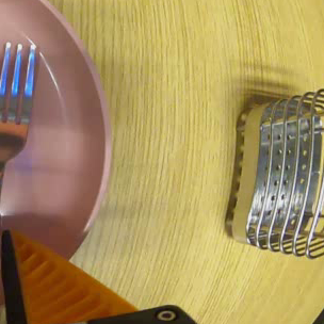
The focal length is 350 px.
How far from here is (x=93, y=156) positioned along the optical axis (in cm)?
15.9

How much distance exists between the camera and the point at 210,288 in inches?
9.03

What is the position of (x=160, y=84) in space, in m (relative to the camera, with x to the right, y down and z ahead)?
(0.000, -0.050, 0.201)

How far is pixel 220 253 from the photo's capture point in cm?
22.9

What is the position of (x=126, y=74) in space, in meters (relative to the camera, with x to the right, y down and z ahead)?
(-0.019, -0.055, 0.190)

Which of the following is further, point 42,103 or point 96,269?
point 96,269

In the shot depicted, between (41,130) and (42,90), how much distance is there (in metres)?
0.022

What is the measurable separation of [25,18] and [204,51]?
0.385 ft

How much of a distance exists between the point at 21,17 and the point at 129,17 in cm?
6.9

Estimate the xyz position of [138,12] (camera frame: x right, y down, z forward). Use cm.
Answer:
(-0.8, -10.0, 19.5)

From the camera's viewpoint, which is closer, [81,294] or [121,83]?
[81,294]

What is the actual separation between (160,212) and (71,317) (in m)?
0.114

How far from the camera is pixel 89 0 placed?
0.592ft

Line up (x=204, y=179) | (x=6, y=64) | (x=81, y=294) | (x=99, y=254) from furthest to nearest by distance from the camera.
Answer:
1. (x=204, y=179)
2. (x=99, y=254)
3. (x=6, y=64)
4. (x=81, y=294)

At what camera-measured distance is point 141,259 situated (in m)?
0.200

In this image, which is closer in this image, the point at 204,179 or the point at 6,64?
the point at 6,64

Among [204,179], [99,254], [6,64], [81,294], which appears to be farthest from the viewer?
[204,179]

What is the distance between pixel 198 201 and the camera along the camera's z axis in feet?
0.708

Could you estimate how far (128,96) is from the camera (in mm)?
191

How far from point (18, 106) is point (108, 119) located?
0.043 meters

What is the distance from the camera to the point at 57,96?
0.160m

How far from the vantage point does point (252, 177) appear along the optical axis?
0.209 m

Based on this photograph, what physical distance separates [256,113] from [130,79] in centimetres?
8.5
